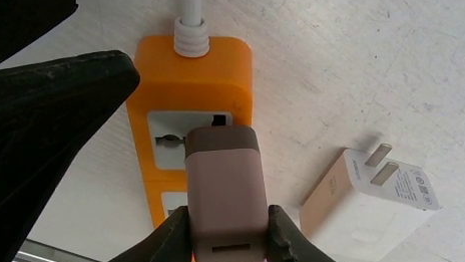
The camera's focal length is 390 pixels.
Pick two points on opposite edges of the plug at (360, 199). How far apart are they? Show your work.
True size: about 5.9 cm
Edges: (329, 168), (402, 240)
Size in pixels = sqrt((402 - 329)^2 + (240 - 168)^2) = 103 px
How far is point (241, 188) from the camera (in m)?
0.13
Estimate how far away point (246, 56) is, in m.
0.16
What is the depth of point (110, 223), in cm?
26.0
